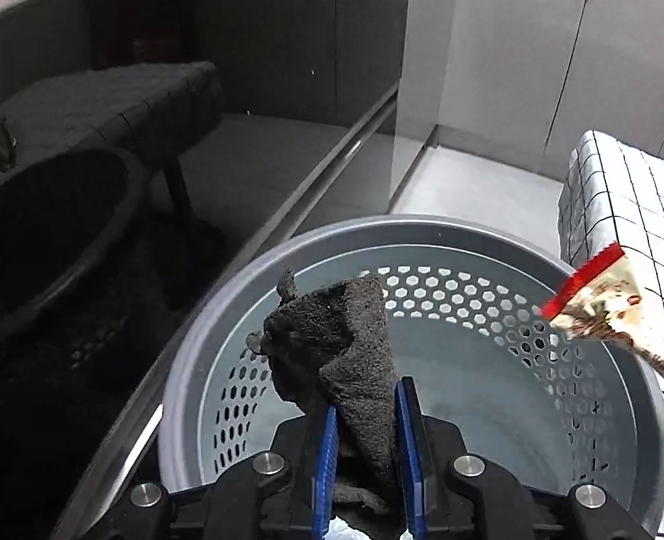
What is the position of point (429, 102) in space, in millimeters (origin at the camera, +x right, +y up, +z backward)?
(244, 437, -953)

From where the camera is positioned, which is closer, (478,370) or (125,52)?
(125,52)

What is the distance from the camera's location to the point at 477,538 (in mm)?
56

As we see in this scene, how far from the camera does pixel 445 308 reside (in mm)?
293

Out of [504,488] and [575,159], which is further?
[575,159]

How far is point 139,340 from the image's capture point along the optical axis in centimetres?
25.4

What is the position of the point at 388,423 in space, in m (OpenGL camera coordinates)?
(0.014, -0.041, -0.099)

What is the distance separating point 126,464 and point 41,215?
0.187 meters

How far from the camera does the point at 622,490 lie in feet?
0.484

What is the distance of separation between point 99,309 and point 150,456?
0.126 meters

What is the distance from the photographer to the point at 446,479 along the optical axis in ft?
0.238

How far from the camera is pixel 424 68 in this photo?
2.569 ft

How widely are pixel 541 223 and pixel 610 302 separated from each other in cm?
96.7

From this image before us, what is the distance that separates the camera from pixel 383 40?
0.502 meters

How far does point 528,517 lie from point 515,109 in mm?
1198

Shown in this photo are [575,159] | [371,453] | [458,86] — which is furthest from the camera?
[458,86]

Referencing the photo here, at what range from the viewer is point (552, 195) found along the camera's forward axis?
1.059 m

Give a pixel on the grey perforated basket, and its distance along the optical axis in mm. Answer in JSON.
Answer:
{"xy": [498, 308], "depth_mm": 269}

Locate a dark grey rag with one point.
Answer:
(342, 347)
